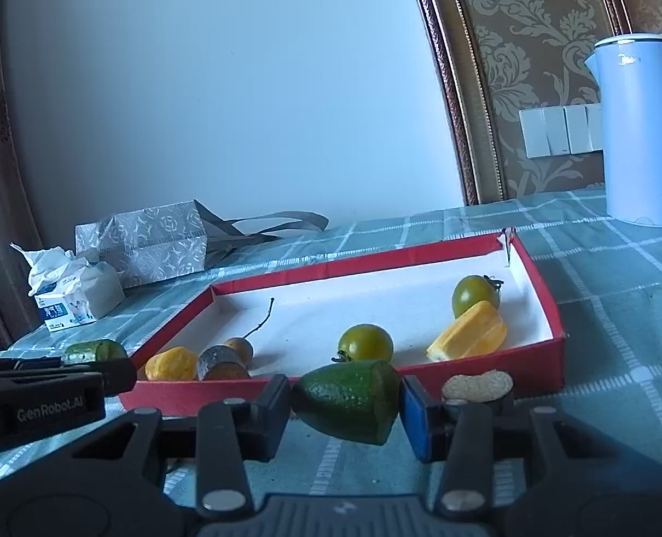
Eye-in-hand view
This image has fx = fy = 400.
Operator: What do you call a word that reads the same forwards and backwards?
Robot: It is called a palindrome.
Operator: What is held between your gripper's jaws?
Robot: a dark green piece of fruit or vegetable
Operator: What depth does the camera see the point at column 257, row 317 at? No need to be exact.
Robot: 40 cm from the camera.
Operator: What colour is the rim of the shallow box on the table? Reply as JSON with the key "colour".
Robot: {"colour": "red"}
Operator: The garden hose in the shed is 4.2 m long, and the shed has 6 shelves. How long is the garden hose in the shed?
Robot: The garden hose is 4.2 m long.
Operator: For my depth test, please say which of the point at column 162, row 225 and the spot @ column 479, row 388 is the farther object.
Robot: The point at column 162, row 225.
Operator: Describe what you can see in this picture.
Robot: A gripper holds a piece of produce in front of a shallow open box containing fruit and vegetable pieces, on a checked tablecloth with a bag, a tissue pack and a jug-like kettle nearby.
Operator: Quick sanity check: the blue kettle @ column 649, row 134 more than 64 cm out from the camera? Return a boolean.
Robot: false
